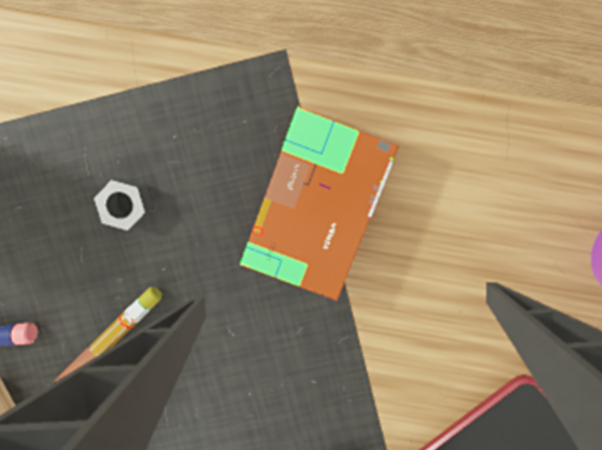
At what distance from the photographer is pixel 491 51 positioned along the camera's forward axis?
108.0 cm

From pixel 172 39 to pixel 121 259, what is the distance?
135mm

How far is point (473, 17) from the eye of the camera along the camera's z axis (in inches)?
42.08

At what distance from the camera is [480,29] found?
3.519ft

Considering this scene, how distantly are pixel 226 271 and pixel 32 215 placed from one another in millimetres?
122

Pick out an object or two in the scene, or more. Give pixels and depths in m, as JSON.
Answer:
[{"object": "nut", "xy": [111, 205], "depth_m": 0.289}, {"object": "box", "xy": [318, 204], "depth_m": 0.260}, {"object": "pencil", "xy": [118, 328], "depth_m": 0.301}]

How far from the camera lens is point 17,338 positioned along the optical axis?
0.30 metres

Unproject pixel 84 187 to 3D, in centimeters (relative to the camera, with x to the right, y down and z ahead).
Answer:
(-12.9, -2.4, 29.5)

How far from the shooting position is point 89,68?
28.0 centimetres

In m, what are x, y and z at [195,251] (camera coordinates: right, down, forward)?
(-0.063, 0.015, 0.297)

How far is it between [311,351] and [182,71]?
0.612ft

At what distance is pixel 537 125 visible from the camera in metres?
0.26

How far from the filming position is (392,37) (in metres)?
1.10

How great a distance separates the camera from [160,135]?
28.4 centimetres
